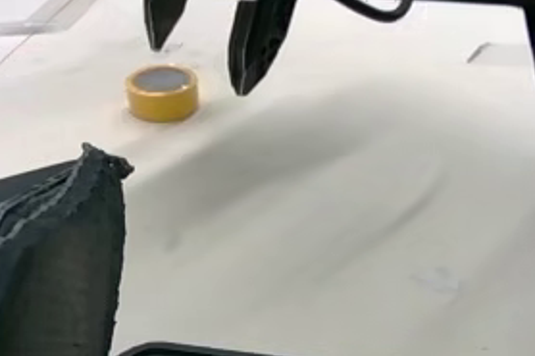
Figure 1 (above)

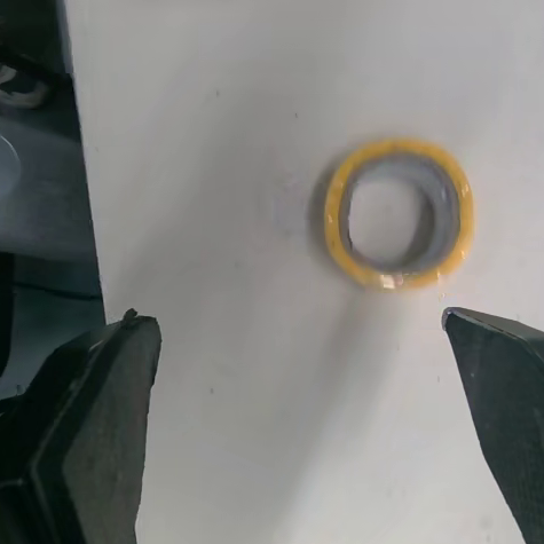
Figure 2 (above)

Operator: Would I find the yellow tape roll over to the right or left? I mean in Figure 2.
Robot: right
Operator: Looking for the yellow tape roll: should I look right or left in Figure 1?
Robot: left
